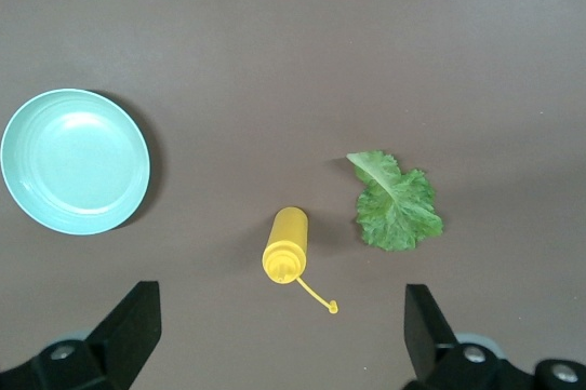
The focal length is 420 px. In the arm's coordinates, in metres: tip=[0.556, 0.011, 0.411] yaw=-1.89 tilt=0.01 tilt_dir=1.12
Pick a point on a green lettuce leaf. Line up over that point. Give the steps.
Green lettuce leaf: at (396, 216)
Where the gripper would land: (307, 151)
Error right in the picture ≈ 0.120 m
Error up in the picture ≈ -0.090 m
Picture right, in the arm's axes = (cos(yaw), sin(yaw)) = (cos(-1.89), sin(-1.89)) = (-0.314, -0.949)
Picture up, in the arm's axes = (-sin(yaw), cos(yaw)) = (0.949, -0.314)
Move = error right * picture right + error up * picture up = 0.120 * (-0.314, -0.949) + (-0.090) * (0.949, -0.314) = (-0.123, -0.086) m
Target = tip + move = (0.556, 0.011) + (-0.123, -0.086) = (0.433, -0.075) m
Distance to move = sqrt((-0.123)^2 + (-0.086)^2) = 0.150 m
Lined up already (within 0.02 m)? 0.150 >= 0.02, so no
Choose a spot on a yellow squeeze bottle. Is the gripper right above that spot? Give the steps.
Yellow squeeze bottle: at (285, 249)
Where the gripper would land: (307, 151)
Error right in the picture ≈ -0.022 m
Error up in the picture ≈ -0.085 m
Picture right, in the arm's axes = (cos(yaw), sin(yaw)) = (cos(-1.89), sin(-1.89)) = (-0.314, -0.949)
Picture up, in the arm's axes = (-sin(yaw), cos(yaw)) = (0.949, -0.314)
Move = error right * picture right + error up * picture up = -0.022 * (-0.314, -0.949) + (-0.085) * (0.949, -0.314) = (-0.074, 0.048) m
Target = tip + move = (0.556, 0.011) + (-0.074, 0.048) = (0.482, 0.059) m
Distance to move = sqrt((-0.074)^2 + 0.048^2) = 0.088 m
Lined up (within 0.02 m)? 0.088 >= 0.02, so no
